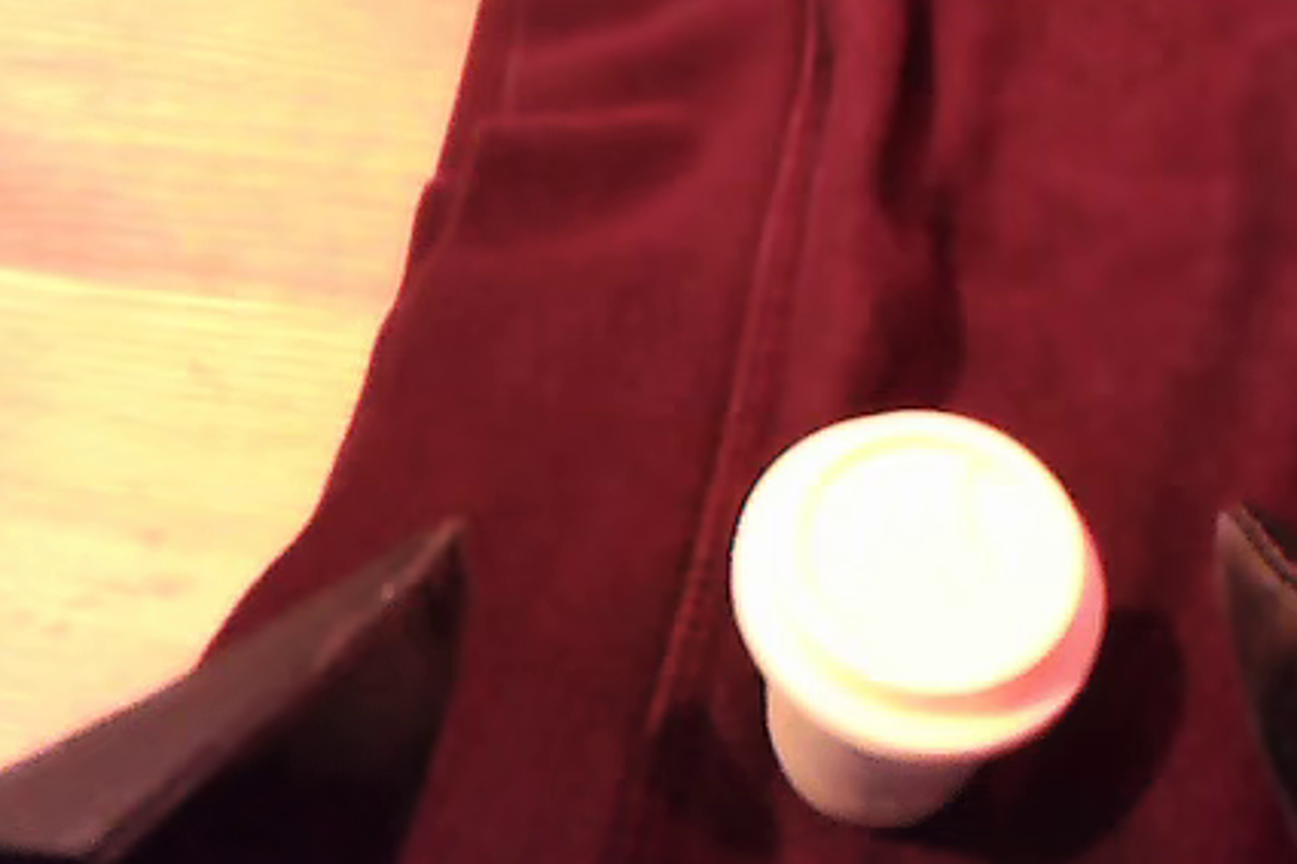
the pale coffee capsule real width (inches):
1.4
the pale coffee capsule z-depth (inches):
5.2
